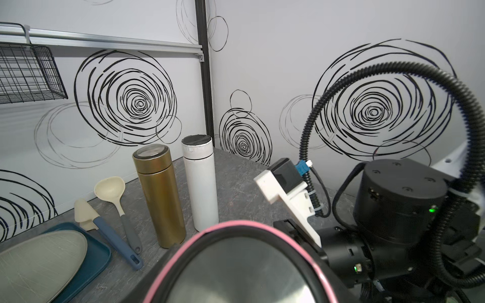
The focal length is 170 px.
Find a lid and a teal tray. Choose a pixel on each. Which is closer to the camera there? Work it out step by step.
Lid: pixel (152, 158), depth ≈ 29.8 cm
Teal tray: pixel (96, 260), depth ≈ 36.0 cm
Comparison: 29.8 < 36.0
Closer: lid
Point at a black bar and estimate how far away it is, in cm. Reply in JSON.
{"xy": [209, 101], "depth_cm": 84.0}
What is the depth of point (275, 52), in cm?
59.1
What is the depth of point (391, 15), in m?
0.406
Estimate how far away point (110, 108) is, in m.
0.556
